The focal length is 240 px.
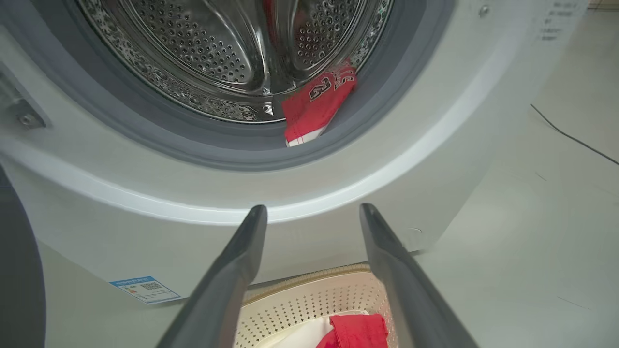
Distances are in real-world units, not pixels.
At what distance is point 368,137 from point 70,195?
0.988ft

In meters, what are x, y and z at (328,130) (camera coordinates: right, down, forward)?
(0.019, -0.055, 0.238)

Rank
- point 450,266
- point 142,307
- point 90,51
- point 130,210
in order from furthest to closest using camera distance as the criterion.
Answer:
1. point 450,266
2. point 142,307
3. point 130,210
4. point 90,51

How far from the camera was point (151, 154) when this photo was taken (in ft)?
0.71

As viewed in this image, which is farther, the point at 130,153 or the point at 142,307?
the point at 142,307

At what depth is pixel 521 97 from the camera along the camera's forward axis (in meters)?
0.23

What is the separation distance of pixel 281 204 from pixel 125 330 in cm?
31.8

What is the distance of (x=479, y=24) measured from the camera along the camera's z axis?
18.4cm

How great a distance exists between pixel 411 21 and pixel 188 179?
9.86 inches

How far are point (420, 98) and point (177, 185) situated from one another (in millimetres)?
264

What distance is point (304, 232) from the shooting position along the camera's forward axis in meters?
0.33

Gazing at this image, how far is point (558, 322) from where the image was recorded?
45.6 centimetres

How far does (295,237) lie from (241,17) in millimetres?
394

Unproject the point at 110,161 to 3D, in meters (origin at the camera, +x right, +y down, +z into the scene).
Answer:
(-0.184, -0.022, 0.211)

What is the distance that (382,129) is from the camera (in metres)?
0.24

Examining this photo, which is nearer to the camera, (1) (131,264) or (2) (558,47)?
(2) (558,47)

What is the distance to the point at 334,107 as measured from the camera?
0.738 ft

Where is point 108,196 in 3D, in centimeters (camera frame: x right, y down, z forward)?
(-20.1, 1.2, 22.9)

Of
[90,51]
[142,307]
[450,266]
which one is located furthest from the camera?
[450,266]

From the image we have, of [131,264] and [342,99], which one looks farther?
[131,264]

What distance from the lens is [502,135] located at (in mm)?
267

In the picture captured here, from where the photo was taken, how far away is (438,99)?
228 mm

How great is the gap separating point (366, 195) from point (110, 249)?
0.33 metres
